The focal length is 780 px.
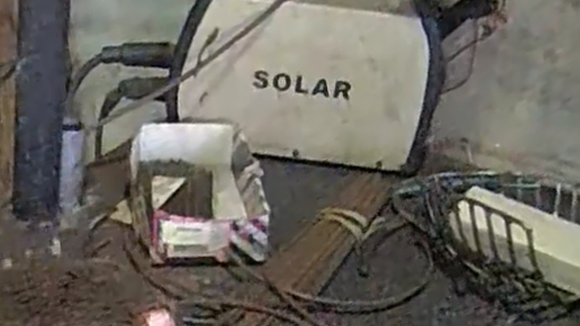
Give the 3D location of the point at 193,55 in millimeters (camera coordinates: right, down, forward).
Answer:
(-123, -136, 981)

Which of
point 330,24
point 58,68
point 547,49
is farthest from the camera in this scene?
point 547,49

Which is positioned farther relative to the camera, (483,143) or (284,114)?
(483,143)

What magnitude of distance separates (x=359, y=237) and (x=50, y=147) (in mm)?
361

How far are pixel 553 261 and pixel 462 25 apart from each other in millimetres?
377

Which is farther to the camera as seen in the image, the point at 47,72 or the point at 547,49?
the point at 547,49

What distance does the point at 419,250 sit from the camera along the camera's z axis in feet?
2.968

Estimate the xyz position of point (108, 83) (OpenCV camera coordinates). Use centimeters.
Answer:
(-26.3, -11.6, 111.9)

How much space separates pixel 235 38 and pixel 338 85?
14.6cm

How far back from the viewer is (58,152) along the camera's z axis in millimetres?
855

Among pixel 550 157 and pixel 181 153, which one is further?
pixel 550 157

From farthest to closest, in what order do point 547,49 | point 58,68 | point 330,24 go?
point 547,49
point 330,24
point 58,68

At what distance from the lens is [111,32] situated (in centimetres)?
143.7

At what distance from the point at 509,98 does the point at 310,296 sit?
1.678ft

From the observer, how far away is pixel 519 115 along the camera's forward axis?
114.0 cm

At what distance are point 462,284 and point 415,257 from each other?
6.5cm

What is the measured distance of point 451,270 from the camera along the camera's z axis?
874 mm

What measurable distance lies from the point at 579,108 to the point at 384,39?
0.321 metres

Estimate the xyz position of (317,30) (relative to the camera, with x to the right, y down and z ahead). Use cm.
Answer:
(3.4, -16.5, 97.5)

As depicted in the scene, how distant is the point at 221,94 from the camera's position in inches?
39.82

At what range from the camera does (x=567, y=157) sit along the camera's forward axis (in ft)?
3.649

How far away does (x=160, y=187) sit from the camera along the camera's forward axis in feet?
3.029

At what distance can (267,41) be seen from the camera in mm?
979
